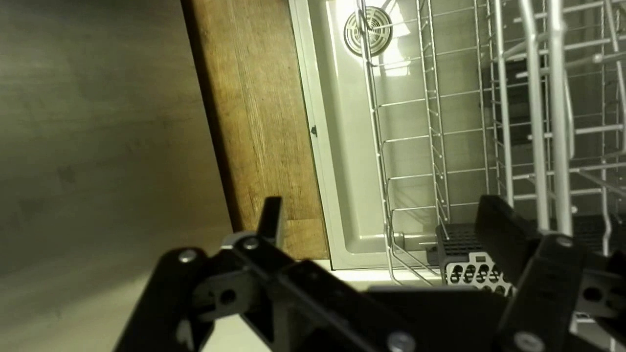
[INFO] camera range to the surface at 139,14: 67 centimetres
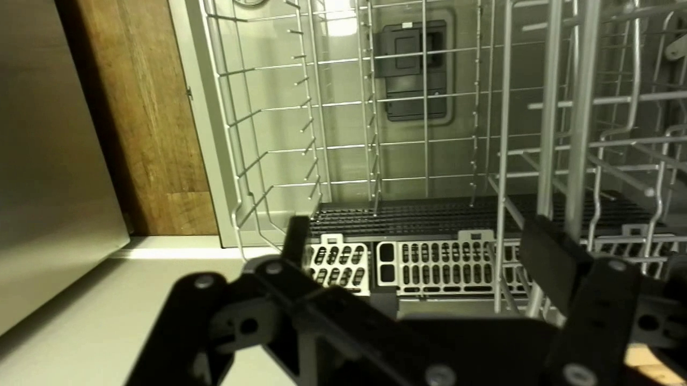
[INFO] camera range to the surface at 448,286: 49 centimetres
